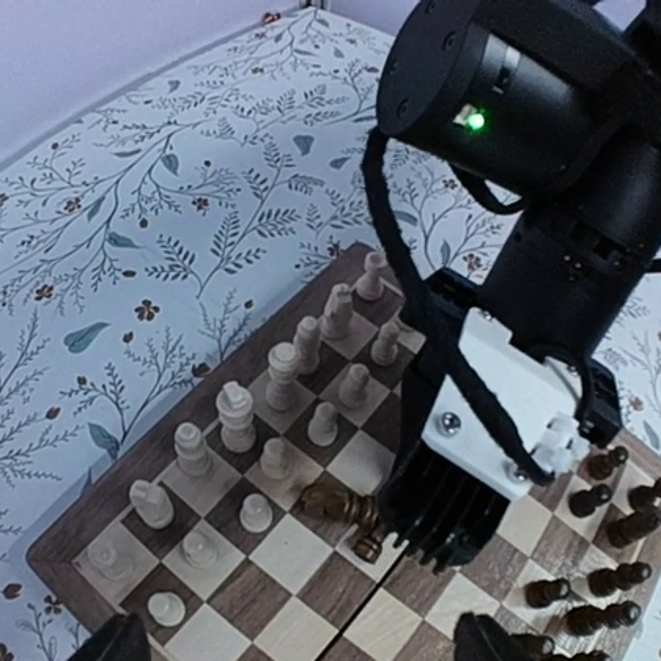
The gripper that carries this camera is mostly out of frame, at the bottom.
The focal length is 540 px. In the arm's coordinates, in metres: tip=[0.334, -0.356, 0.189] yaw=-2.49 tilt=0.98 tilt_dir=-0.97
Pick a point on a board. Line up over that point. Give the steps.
Board: pixel (309, 649)
Where the gripper would land: (273, 650)
Gap right in the picture ≈ 0.016 m
Gap up in the picture ≈ 0.000 m
Picture right, in the arm's axes = (cos(yaw), sin(yaw)) = (cos(-2.49), sin(-2.49)) = (-0.795, -0.606)
Picture up, in the arm's axes = (-sin(yaw), cos(yaw)) = (0.606, -0.795)
Move = gap right × picture right + gap up × picture up = 0.016 × (-0.795, -0.606) + 0.000 × (0.606, -0.795) = (-0.013, -0.010) m
Target = tip + move = (0.334, -0.356) + (-0.013, -0.010) = (0.321, -0.366) m
Distance to move = √((-0.013)² + (-0.010)²) = 0.016 m
Lined up before moving (within 0.02 m)? 0.016 < 0.02, so yes
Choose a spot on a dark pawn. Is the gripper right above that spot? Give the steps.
Dark pawn: pixel (603, 581)
Where the gripper would land: (273, 650)
Gap right in the picture ≈ 0.175 m
Gap up in the picture ≈ 0.023 m
Picture right, in the arm's axes = (cos(yaw), sin(yaw)) = (cos(-2.49), sin(-2.49)) = (-0.795, -0.606)
Picture up, in the arm's axes = (-sin(yaw), cos(yaw)) = (0.606, -0.795)
Move = gap right × picture right + gap up × picture up = 0.175 × (-0.795, -0.606) + 0.023 × (0.606, -0.795) = (-0.125, -0.124) m
Target = tip + move = (0.334, -0.356) + (-0.125, -0.124) = (0.209, -0.480) m
Distance to move = √((-0.125)² + (-0.124)²) = 0.176 m
Lined up (within 0.02 m)? 0.176 ≥ 0.02, so no
